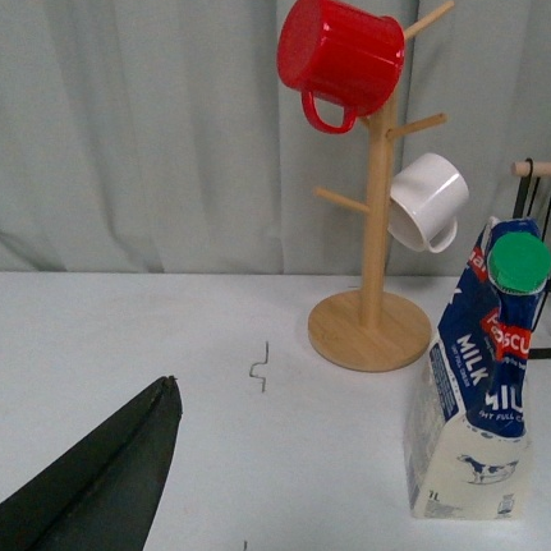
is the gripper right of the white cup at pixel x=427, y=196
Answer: No
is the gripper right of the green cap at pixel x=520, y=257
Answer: No
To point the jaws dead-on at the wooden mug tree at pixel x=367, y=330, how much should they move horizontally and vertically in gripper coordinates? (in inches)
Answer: It's 1.1 inches to the right and 9.3 inches down.
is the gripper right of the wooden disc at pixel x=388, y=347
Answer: No
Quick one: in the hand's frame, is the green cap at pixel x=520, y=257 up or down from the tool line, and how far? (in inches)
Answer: The gripper's vertical error to the green cap at pixel x=520, y=257, expressed in its own frame, is 2.1 inches down.
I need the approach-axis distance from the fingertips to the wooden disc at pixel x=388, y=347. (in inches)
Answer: 12.4 inches in the pointing direction.
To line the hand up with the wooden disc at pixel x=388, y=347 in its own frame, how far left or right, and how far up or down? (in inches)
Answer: The in-plane displacement from the gripper axis to the wooden disc at pixel x=388, y=347 amounts to 1.8 inches to the right and 9.4 inches down.
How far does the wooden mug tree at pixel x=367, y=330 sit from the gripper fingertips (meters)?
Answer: Approximately 0.414 meters.
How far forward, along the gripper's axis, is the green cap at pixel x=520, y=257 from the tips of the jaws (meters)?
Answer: Estimated 0.151 meters.
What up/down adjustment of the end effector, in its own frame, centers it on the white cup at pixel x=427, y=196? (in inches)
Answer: The TCP, moving up or down in the gripper's own frame to center on the white cup at pixel x=427, y=196, needs to go 3.8 inches down.
